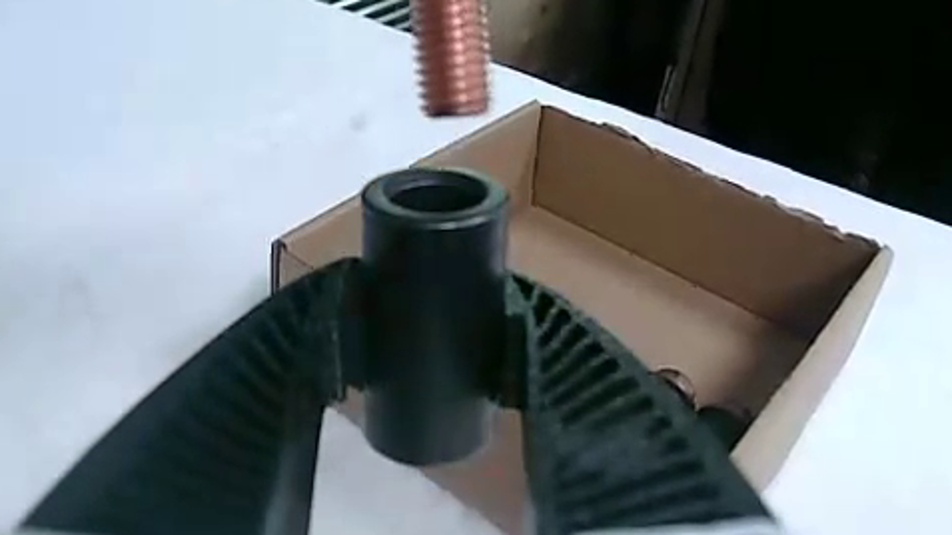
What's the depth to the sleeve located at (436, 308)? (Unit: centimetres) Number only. 12.2
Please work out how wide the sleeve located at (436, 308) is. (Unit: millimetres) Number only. 20
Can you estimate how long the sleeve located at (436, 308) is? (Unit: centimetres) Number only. 4.3
